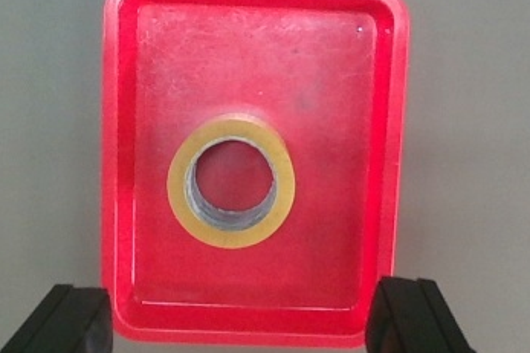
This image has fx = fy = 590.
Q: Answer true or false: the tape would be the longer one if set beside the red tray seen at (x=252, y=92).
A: false
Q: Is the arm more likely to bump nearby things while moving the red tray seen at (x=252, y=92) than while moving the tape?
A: yes
